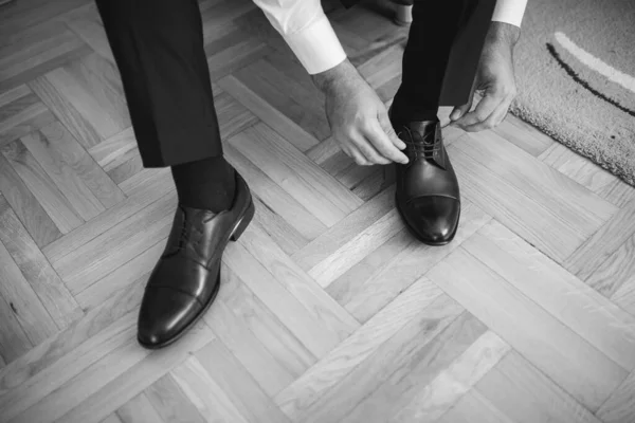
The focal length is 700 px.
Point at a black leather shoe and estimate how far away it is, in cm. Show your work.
Position in the image: (191, 269)
Opposite edges: (146, 347), (241, 178)
Span in pixels = √((241 - 146)² + (347 - 178)²) = 194 px
True span ≈ 26.8 cm
Depth = focal length · true span / span in pixels = 700 · 26.8 / 194 = 96.7 cm
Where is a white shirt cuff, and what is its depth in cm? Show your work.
Position in the image: (316, 46)
Opposite edges: (298, 31), (339, 63)
Span in pixels = √((339 - 298)² + (63 - 31)²) = 52 px
True span ≈ 7.6 cm
Depth = focal length · true span / span in pixels = 700 · 7.6 / 52 = 102.3 cm
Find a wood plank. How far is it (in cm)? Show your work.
Position in the image: (529, 328)
Opposite edges: (440, 262), (612, 391)
Span in pixels = √((612 - 440)² + (391 - 262)²) = 215 px
True span ≈ 29.2 cm
Depth = focal length · true span / span in pixels = 700 · 29.2 / 215 = 95.1 cm
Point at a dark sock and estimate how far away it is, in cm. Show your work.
Position in the image: (205, 183)
Opposite edges: (173, 177), (235, 188)
Span in pixels = √((235 - 173)² + (188 - 177)²) = 63 px
True span ≈ 8.7 cm
Depth = focal length · true span / span in pixels = 700 · 8.7 / 63 = 96.7 cm
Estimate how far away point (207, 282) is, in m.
0.965
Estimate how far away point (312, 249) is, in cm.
104.3
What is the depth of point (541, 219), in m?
1.061
